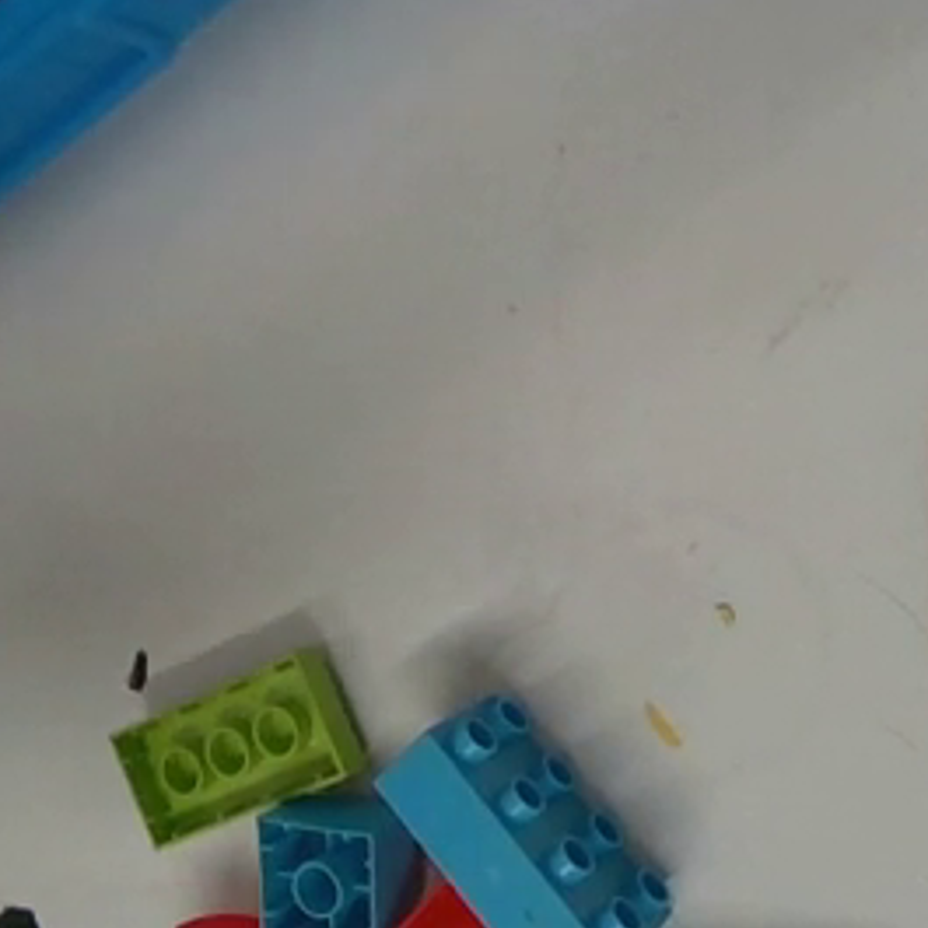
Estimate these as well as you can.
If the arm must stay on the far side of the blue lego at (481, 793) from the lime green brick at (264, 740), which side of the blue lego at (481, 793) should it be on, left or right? right
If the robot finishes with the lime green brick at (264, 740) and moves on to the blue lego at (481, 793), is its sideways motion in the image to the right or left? right
